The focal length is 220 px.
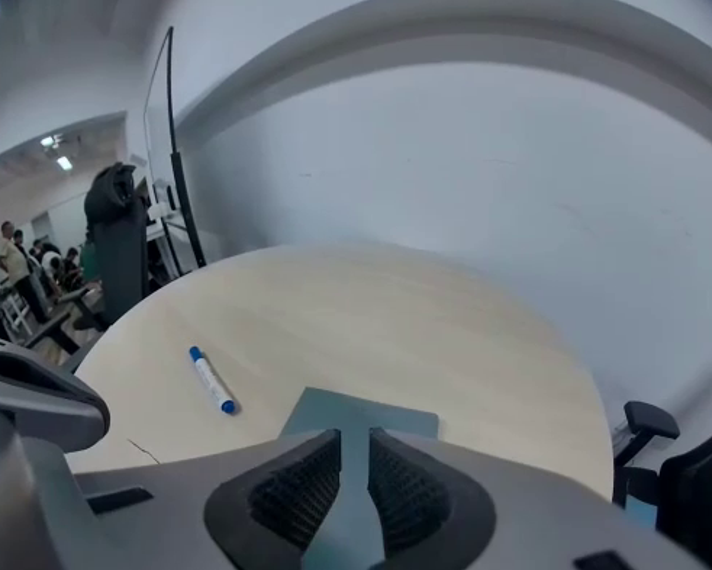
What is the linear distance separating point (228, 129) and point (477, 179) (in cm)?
137.6

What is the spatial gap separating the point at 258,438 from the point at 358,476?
0.110m

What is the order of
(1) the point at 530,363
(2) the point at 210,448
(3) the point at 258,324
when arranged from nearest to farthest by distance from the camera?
(2) the point at 210,448
(1) the point at 530,363
(3) the point at 258,324

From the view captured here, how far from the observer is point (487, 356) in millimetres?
279

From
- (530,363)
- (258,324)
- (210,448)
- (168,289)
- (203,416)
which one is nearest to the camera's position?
(210,448)

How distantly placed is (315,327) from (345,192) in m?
0.647

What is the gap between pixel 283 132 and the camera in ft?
2.932

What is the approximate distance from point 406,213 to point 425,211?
0.066 meters

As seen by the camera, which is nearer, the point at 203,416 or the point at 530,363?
the point at 203,416

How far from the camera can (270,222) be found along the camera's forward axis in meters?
1.179

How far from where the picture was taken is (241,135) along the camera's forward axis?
1057 mm

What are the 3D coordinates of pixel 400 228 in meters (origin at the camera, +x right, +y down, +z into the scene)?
(0.154, -0.197, 0.750)

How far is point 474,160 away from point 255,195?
1.096 meters

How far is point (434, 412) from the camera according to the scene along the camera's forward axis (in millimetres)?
204

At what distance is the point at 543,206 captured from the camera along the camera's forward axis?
1.548 feet

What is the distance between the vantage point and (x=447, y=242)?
669mm

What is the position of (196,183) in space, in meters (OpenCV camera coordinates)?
(-1.343, -0.915, 1.588)

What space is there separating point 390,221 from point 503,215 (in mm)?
360

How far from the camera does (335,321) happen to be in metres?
0.358

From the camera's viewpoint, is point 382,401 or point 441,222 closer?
point 382,401

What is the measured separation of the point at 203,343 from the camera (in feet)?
1.022

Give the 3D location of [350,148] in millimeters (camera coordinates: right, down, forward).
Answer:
(-19, -497, 752)
